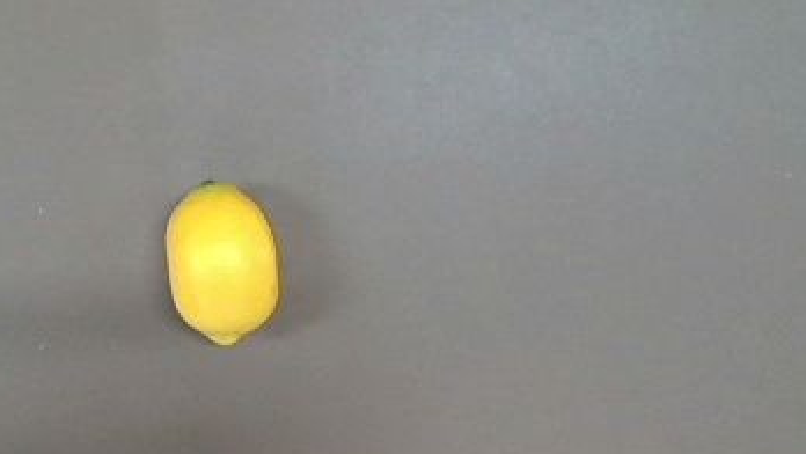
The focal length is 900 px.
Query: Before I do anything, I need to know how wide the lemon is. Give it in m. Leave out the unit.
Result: 0.059
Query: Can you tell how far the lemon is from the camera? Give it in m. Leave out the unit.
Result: 0.480
